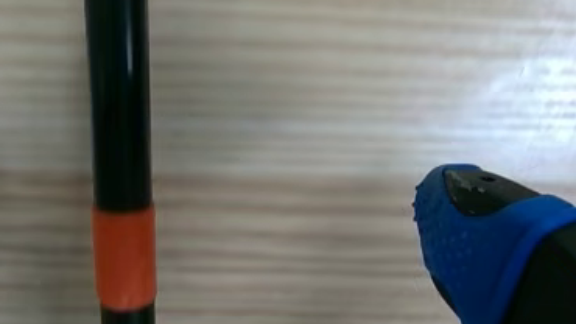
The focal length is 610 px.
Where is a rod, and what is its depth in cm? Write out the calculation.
Position in the image: (111, 27)
Edge pixels: (93, 167), (149, 165)
Size in the image = √((149 - 93)² + (167 - 165)²) = 56 px
Actual size ≈ 1.1 cm
Distance = focal length · actual size / size in the image = 610 · 1.1 / 56 = 12.0 cm
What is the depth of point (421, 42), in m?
0.143
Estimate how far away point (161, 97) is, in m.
0.141
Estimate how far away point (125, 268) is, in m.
0.126
